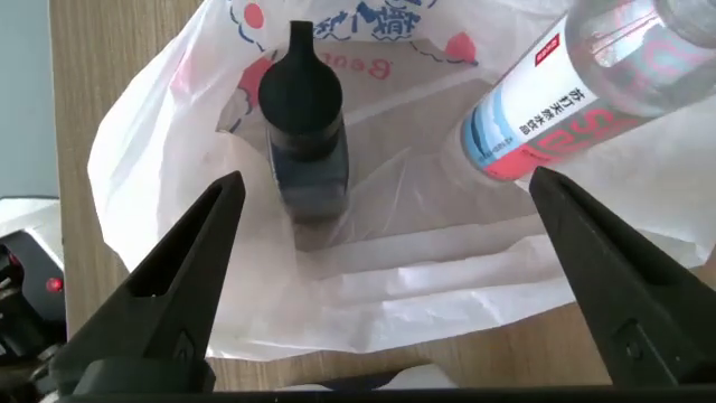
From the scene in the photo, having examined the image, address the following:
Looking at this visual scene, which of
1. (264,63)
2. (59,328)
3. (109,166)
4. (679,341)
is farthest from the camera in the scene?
(59,328)

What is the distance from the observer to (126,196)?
0.592ft

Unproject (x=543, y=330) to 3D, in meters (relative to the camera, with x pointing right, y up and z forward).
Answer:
(0.122, -0.086, 0.240)

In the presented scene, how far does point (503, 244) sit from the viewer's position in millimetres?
251

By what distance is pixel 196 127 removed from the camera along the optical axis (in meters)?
0.203

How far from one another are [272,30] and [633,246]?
0.222 m

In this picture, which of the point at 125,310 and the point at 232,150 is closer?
the point at 125,310

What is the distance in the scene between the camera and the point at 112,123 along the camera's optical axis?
0.187 m

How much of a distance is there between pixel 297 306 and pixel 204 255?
0.129 metres

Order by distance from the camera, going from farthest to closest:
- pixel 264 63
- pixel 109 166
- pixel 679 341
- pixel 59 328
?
1. pixel 59 328
2. pixel 264 63
3. pixel 109 166
4. pixel 679 341

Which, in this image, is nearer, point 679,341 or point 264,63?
point 679,341

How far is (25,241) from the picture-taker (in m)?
0.772

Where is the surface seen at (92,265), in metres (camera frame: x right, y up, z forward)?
(-0.170, -0.042, 0.233)

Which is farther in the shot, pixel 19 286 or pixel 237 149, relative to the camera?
pixel 19 286

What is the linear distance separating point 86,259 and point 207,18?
16.9cm

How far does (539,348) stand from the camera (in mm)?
238

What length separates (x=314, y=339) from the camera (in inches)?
7.52

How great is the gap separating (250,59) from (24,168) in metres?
1.088

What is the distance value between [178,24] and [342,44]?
0.117 m

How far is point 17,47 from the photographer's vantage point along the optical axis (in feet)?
3.331

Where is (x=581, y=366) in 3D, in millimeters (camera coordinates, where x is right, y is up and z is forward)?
(146, -109, 238)

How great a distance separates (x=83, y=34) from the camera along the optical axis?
252 millimetres

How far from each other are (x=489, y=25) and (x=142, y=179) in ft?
0.827
